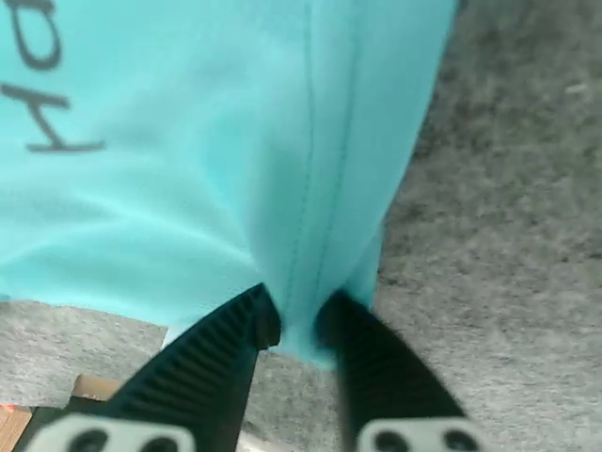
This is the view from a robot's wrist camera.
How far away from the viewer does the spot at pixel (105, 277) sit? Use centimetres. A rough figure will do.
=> 15 centimetres, roughly.
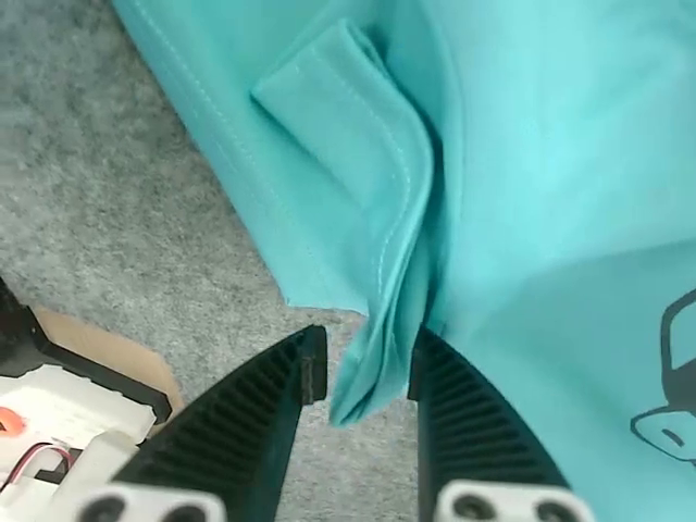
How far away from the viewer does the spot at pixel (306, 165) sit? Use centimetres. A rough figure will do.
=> 14 centimetres, roughly.
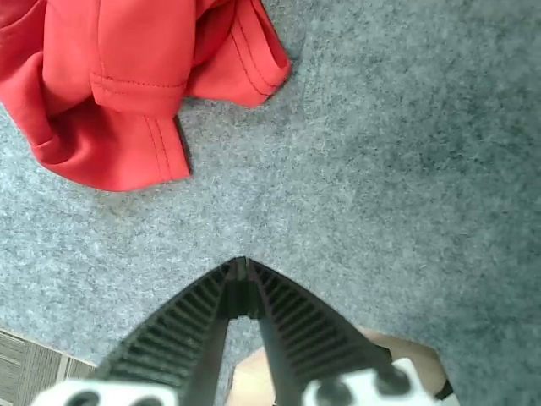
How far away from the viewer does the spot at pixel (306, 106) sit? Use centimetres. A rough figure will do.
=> 22 centimetres, roughly.
